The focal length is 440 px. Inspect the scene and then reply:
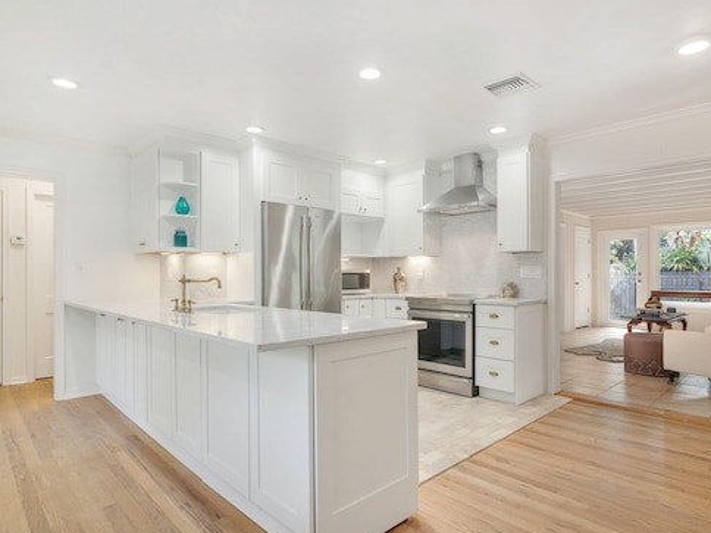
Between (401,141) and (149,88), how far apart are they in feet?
7.35

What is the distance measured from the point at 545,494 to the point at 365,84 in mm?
2698

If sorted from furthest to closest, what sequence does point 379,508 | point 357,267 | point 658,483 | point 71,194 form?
point 357,267 → point 71,194 → point 658,483 → point 379,508

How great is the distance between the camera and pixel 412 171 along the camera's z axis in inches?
205

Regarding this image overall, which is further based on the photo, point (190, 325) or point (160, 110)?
point (160, 110)

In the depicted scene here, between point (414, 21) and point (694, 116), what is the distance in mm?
2594

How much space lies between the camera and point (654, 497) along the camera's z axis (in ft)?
7.30

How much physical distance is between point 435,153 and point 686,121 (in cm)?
218

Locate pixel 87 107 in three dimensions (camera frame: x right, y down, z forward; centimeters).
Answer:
(-202, -120, 338)

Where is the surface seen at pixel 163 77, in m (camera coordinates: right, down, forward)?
(-1.23, -1.22, 2.87)

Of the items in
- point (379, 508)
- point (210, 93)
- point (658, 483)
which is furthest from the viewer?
point (210, 93)

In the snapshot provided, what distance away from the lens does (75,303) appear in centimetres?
399

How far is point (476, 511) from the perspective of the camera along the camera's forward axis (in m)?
2.11

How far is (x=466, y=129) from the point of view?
3.93 meters

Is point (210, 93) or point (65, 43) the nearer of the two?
point (65, 43)

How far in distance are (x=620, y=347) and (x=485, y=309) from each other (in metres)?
3.97

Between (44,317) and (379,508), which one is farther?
(44,317)

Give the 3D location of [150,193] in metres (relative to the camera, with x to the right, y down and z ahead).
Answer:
(-1.91, -0.68, 4.13)

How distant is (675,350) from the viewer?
13.7ft

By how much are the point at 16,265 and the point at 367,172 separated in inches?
155

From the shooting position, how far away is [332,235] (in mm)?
4771

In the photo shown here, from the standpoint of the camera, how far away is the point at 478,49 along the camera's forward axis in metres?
2.51

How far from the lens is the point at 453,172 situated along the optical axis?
5.00m
